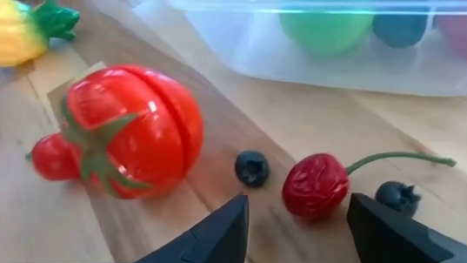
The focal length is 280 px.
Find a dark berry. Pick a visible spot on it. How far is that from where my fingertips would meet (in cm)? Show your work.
Where the fingertips would meet: at (303, 205), depth ≈ 10.9 cm
Dark berry: at (250, 164), depth ≈ 12.2 cm
Forward = object depth - fingertip depth = 12.2 - 10.9 = 1.3 cm
Right of the fingertips ≈ -2.1 cm
Down from the fingertips ≈ -1.6 cm
Distance = √(forward² + right² + down²) = √(1.3² + (-2.1)² + (-1.6)²) = 2.9 cm
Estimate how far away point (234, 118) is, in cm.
15.0
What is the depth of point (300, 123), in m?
0.140
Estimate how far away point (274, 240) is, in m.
0.111
